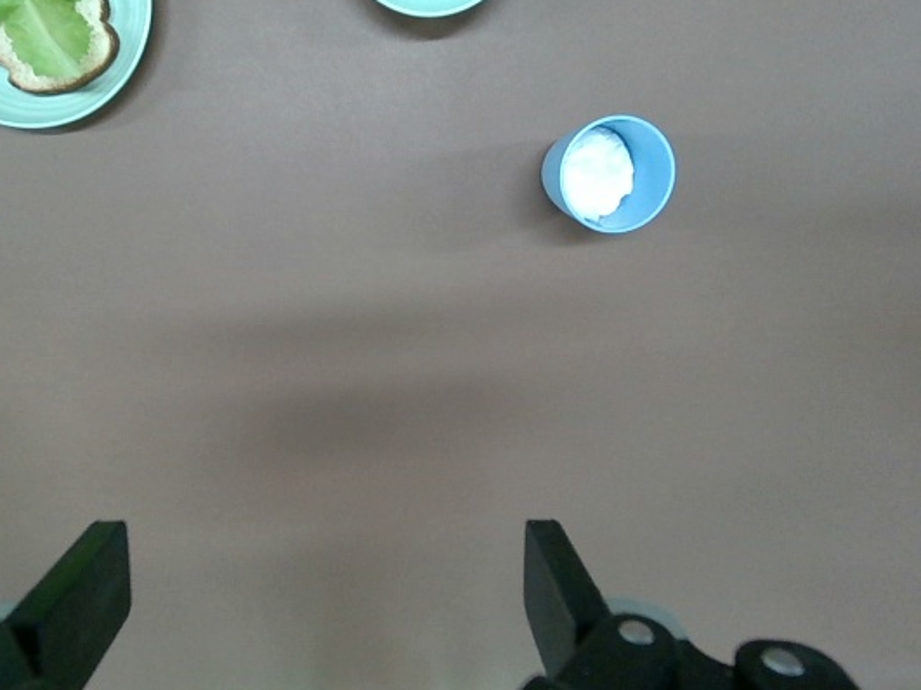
Please report the up or down distance, in the wrist camera image, between the gripper's pointing line and the greyer blue cup at [649, 148]. Use cm. No need to be exact. Say it as you would aloud.
Answer: up thirteen centimetres
side-to-side offset of the greyer blue cup at [649, 148] from fingertips
Use cm. No need to be exact. Say it as you would aloud.
Answer: right twenty-two centimetres
Compute the distance along the gripper's forward axis from the finger tips to the greyer blue cup at [649, 148]. Use cm. No need to be exact. Say it as you would aloud.
Answer: thirty-five centimetres
